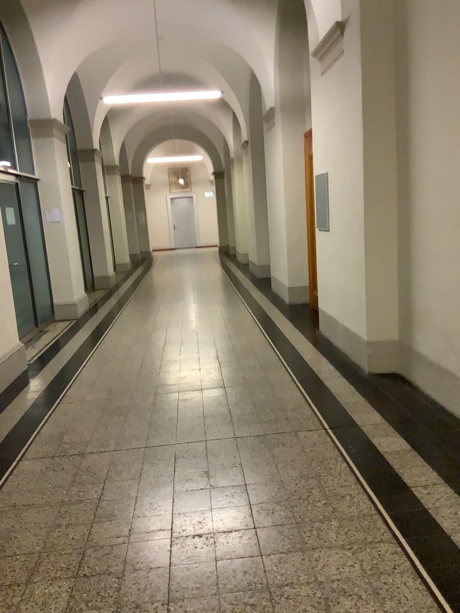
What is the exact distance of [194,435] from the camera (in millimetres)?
3475

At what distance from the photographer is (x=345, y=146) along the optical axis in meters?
4.60

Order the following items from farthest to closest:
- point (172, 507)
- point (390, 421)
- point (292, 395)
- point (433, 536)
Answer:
point (292, 395), point (390, 421), point (172, 507), point (433, 536)

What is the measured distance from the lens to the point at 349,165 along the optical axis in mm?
4559

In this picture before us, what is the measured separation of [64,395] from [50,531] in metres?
2.04

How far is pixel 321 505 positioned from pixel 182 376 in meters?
2.39

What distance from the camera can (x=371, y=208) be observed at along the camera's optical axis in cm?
425

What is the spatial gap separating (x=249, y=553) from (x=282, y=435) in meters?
1.18

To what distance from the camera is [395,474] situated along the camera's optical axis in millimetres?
2789

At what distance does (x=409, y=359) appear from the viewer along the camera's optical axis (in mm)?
4176

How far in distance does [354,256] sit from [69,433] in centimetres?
285

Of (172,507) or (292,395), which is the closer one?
(172,507)

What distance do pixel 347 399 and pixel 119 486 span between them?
1.87 m

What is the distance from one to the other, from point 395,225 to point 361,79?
121cm

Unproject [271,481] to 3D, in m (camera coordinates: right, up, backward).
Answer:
(0.23, -1.00, -2.82)

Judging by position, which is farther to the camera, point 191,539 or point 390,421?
point 390,421

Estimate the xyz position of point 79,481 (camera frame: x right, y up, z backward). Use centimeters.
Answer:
(-86, -105, -294)

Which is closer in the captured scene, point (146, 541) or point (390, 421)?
point (146, 541)

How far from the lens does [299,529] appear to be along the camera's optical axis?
2.38 meters

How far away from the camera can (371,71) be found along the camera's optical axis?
4.07 meters

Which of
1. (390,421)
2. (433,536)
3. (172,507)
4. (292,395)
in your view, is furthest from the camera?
(292,395)

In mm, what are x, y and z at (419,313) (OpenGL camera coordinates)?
(1483, -109, -3975)

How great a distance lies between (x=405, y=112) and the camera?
3.94 meters
